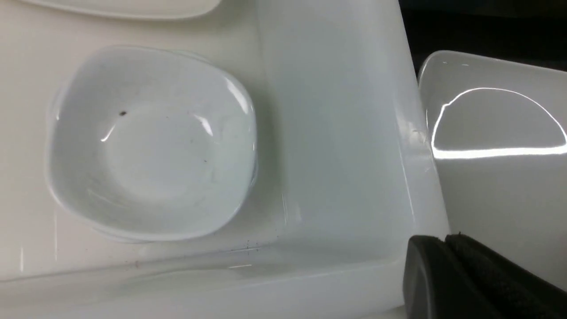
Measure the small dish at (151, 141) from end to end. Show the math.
Real size ≈ 12.9 cm
Opposite edges: (49, 137), (256, 151)
Size in the image = √((256 − 49)² + (151 − 137)²) = 207 px
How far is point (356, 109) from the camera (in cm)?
22.4
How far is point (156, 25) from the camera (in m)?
0.317
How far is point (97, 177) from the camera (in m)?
0.260
